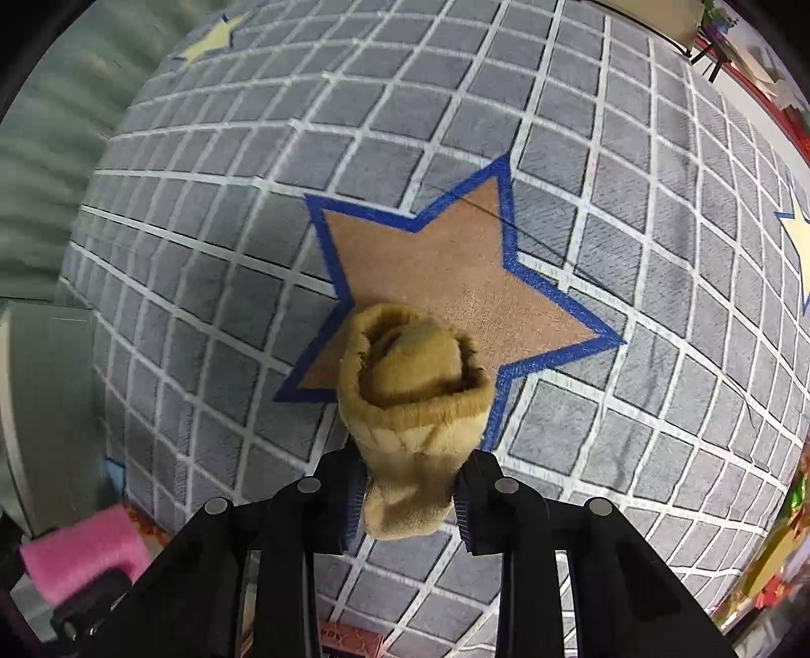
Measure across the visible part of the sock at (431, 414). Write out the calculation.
Real size ≈ 3.9 cm
Edge pixels: (345, 427), (491, 406)
Size in pixels = √((491 - 345)² + (427 - 406)²) = 148 px
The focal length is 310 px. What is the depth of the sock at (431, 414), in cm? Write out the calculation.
Distance from the camera = focal length × real size / size in pixels = 310 × 3.9 / 148 = 8.2 cm
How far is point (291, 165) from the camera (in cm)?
13.6
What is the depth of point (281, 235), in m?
0.14
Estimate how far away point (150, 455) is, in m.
0.15
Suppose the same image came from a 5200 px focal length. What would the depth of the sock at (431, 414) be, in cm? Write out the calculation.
Distance from the camera = focal length × real size / size in pixels = 5200 × 3.9 / 148 = 137.0 cm
